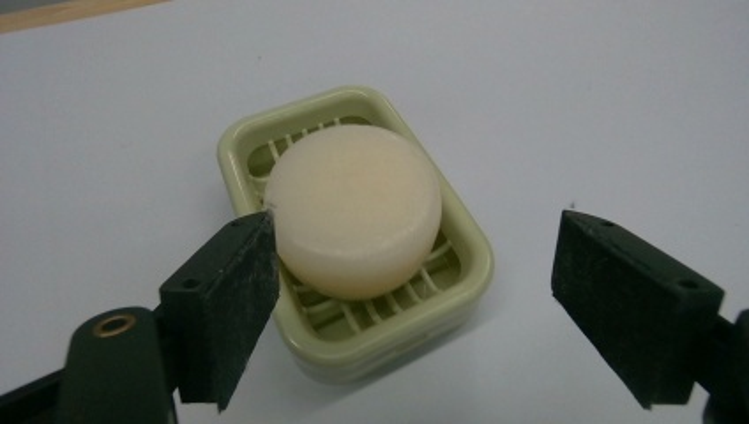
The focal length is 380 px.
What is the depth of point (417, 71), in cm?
24.6
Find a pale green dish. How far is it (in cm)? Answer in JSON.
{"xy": [345, 354], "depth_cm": 12.6}
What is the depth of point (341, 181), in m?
0.14
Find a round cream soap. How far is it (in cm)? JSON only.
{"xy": [352, 189], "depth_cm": 13.8}
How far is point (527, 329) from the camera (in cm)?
16.1
